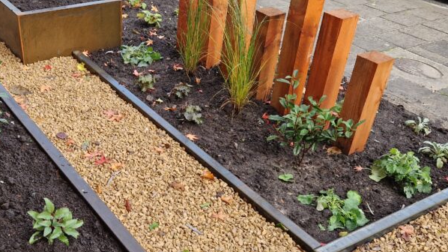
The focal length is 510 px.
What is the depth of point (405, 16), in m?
4.572
